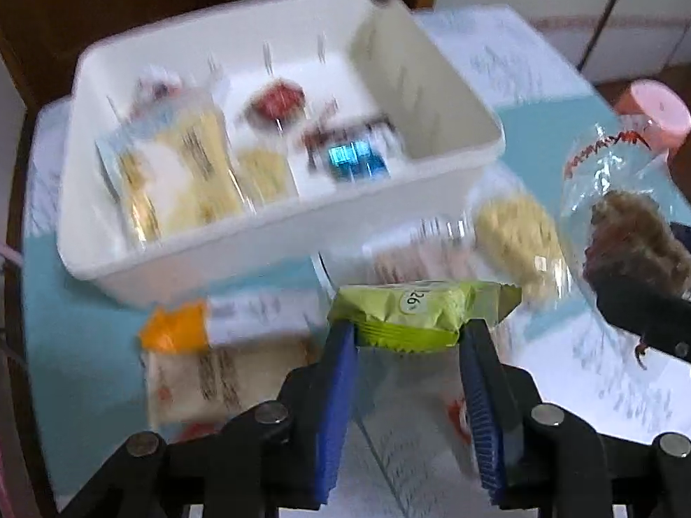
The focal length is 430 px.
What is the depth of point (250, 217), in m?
0.236
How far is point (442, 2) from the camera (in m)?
0.960
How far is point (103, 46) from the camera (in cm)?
30.2
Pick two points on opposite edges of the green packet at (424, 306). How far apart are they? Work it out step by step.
Real size ≈ 2.1 cm
Edge pixels: (424, 282), (426, 351)
Size in pixels = √((426 - 424)² + (351 - 282)²) = 69 px
